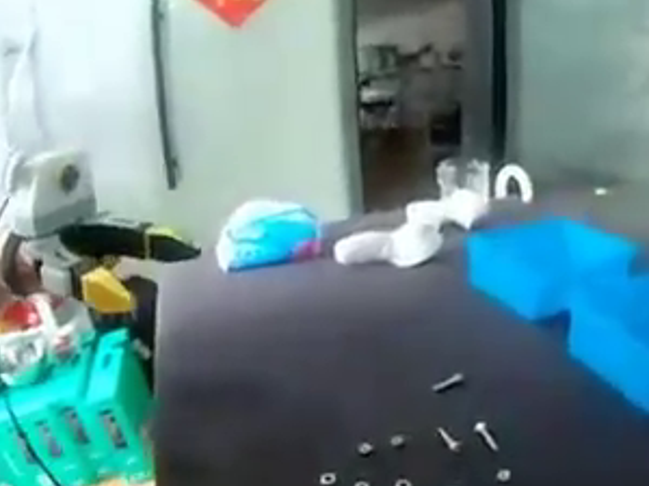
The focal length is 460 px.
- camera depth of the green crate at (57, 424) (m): 1.126
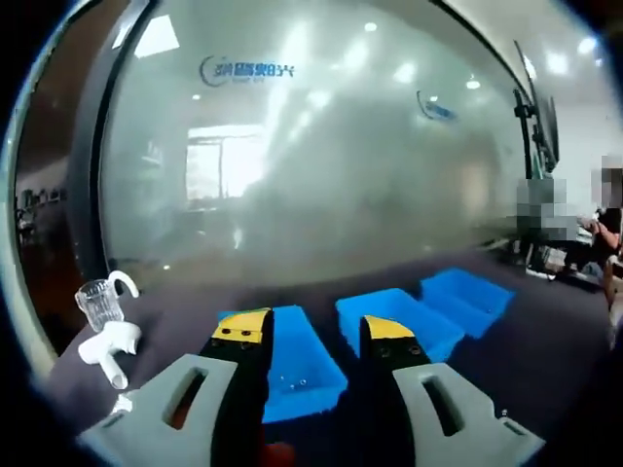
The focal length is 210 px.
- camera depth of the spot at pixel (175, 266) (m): 0.403
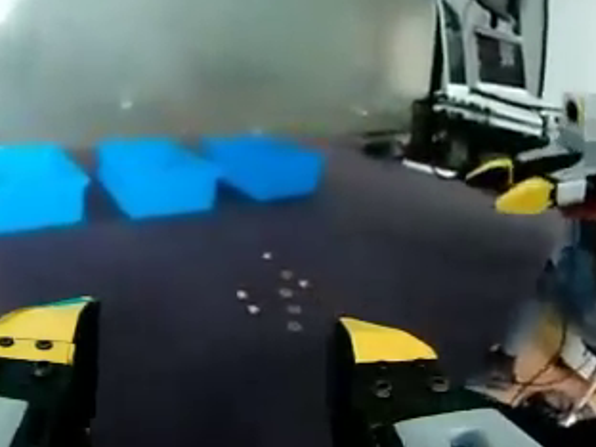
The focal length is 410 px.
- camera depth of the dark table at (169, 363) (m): 0.251
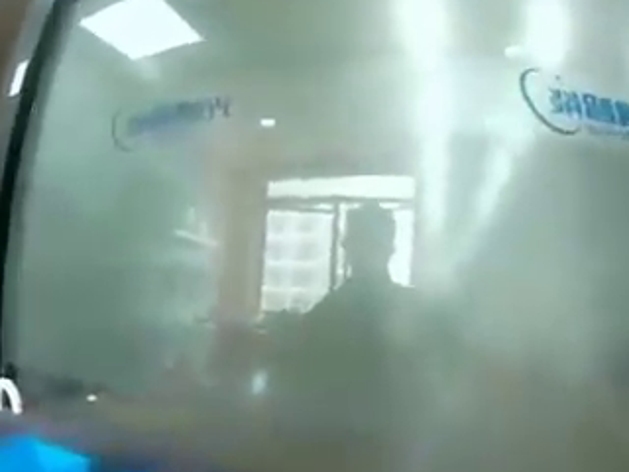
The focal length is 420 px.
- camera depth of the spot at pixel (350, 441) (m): 0.474
